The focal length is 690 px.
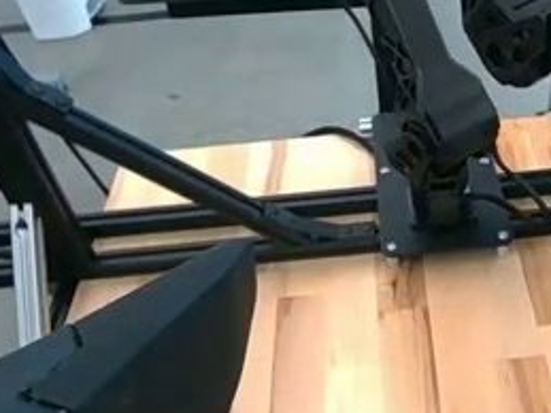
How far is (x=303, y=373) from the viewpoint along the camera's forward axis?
596 millimetres

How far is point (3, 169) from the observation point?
0.618m

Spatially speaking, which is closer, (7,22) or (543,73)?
(543,73)

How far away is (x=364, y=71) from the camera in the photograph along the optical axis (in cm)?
221.7

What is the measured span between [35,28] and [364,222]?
2.357 meters

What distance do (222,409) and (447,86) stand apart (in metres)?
0.495

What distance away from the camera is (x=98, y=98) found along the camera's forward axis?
2.359 meters

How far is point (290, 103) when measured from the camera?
216.1cm

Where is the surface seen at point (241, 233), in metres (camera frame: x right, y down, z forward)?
(-0.030, 0.025, 0.709)

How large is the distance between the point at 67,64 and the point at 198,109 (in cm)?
61.2

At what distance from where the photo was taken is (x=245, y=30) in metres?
2.531

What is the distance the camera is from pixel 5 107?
0.573 meters

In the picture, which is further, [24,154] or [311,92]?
[311,92]

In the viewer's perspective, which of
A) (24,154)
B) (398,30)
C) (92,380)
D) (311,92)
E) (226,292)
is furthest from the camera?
(311,92)

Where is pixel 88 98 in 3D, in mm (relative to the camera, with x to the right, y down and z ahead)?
(-592, -355, 2371)

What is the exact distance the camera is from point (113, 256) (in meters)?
0.716

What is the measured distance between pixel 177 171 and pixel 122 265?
0.451ft

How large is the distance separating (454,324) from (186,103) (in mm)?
1779

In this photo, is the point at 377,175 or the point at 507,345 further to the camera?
the point at 377,175

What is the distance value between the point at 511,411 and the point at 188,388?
50.5 cm

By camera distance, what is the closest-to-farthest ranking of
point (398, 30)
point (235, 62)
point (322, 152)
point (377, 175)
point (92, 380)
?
1. point (92, 380)
2. point (398, 30)
3. point (377, 175)
4. point (322, 152)
5. point (235, 62)

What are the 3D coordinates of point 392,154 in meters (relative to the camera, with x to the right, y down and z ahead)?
(0.109, -0.048, 0.628)

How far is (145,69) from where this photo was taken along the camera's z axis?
8.012 ft
